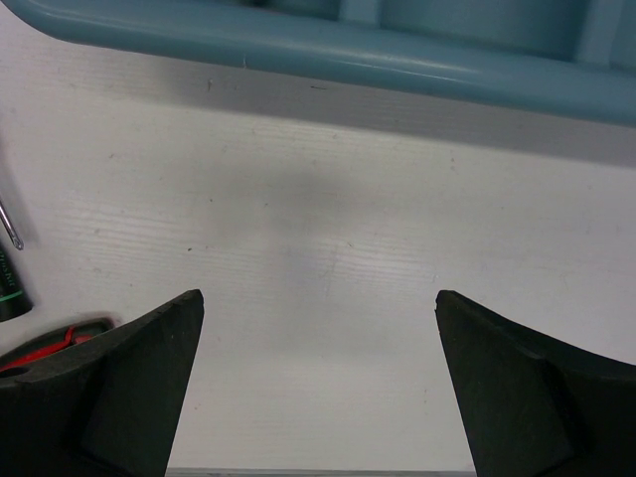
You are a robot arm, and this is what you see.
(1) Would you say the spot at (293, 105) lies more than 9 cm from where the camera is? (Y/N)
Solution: Y
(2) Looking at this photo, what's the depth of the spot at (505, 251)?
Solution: Approx. 26.8 cm
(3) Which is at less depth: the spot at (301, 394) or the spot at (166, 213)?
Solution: The spot at (166, 213)
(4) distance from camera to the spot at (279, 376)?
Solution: Approx. 27.2 cm
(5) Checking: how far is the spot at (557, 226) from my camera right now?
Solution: Approx. 26.7 cm
